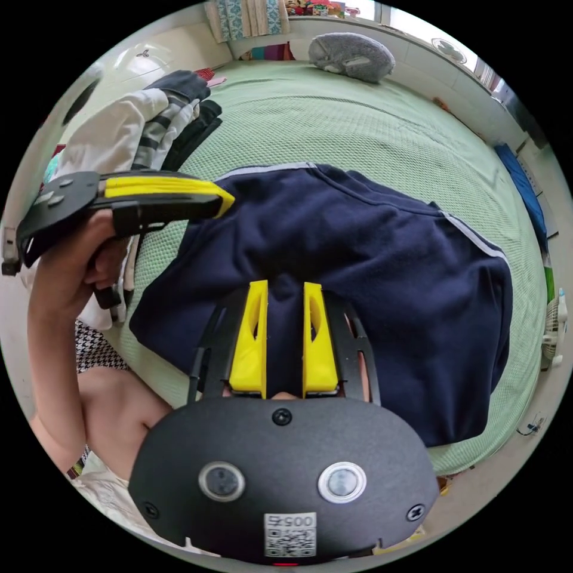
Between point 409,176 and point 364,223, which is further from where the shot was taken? Point 409,176.
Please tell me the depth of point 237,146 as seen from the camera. 19.5cm.
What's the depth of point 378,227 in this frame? 14.9cm.
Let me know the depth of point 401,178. 17.7cm.
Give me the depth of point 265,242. 15.5cm.
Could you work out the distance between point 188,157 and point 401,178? 33.9cm.
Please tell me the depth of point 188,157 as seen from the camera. 19.8cm.
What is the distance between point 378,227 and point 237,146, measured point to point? 23.7cm.
